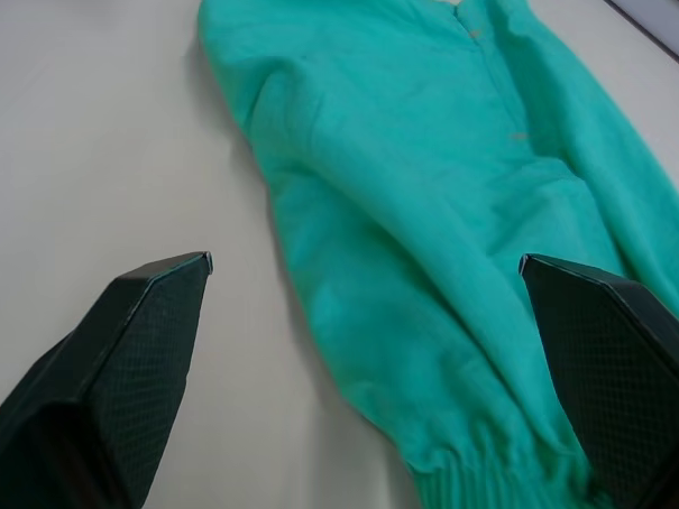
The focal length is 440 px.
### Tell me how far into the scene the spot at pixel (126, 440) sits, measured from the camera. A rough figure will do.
about 6 centimeters

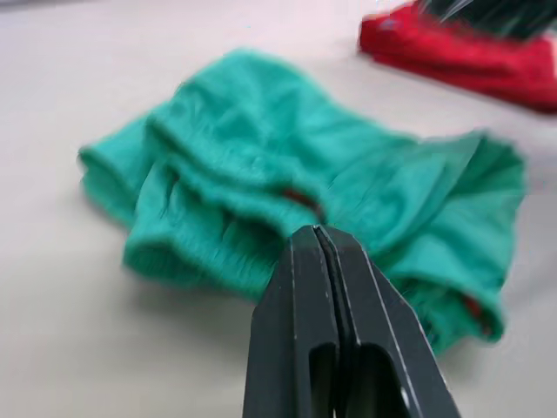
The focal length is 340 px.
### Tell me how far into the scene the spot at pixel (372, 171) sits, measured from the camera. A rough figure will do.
about 18 centimeters

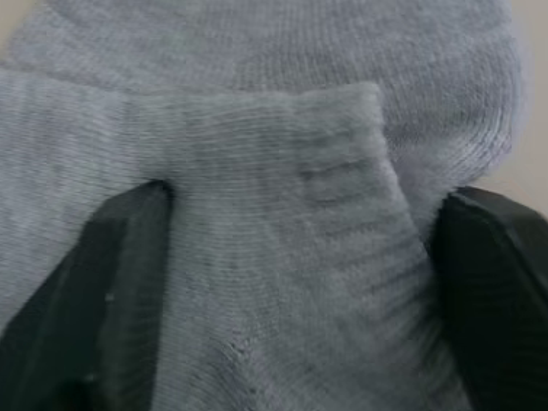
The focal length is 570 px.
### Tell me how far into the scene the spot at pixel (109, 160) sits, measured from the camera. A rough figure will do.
about 10 centimeters

